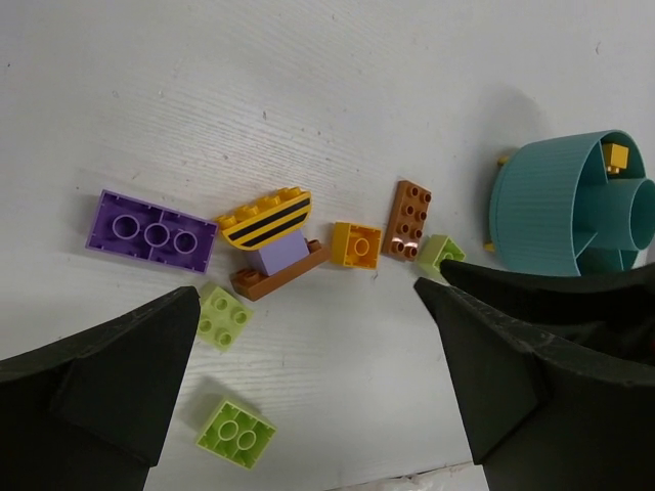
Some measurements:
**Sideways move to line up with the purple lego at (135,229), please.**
left by 100 mm

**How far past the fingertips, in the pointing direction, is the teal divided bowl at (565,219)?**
140 mm

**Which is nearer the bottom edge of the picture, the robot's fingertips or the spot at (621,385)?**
the spot at (621,385)

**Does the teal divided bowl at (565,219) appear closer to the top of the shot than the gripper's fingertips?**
yes

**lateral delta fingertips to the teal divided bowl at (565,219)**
right by 196 mm

